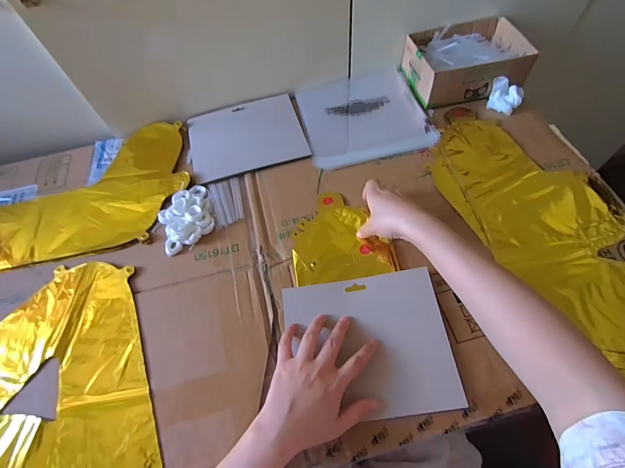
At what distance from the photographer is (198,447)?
1.211 ft

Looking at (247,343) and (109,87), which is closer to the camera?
(247,343)

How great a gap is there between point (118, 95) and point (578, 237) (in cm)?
73.8

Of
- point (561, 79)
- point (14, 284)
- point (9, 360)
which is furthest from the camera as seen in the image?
point (561, 79)

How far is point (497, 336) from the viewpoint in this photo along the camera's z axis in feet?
1.034

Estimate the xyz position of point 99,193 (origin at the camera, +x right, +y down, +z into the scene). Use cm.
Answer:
(-34.8, -6.6, 54.9)

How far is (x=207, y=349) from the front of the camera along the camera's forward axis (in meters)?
0.419

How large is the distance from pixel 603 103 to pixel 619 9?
0.260m

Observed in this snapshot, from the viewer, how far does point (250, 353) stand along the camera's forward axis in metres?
0.413

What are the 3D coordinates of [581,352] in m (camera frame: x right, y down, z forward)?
(0.222, 0.098, 0.276)

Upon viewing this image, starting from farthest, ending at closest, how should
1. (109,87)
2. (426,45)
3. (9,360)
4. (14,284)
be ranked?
(426,45), (109,87), (14,284), (9,360)

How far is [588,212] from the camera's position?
0.483m

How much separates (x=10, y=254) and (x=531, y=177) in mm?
800

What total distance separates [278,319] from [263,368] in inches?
2.39

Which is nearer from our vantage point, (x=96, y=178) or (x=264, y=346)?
(x=264, y=346)

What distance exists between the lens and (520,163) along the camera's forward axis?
52.1 cm

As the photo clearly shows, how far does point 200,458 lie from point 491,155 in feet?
1.909

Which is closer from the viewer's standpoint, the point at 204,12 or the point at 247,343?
the point at 247,343

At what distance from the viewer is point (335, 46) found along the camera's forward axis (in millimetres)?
648

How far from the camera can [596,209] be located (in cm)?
48.4

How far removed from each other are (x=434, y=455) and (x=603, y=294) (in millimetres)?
300

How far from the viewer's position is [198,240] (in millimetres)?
488

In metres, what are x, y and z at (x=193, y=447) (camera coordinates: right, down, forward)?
(-0.131, 0.236, 0.370)
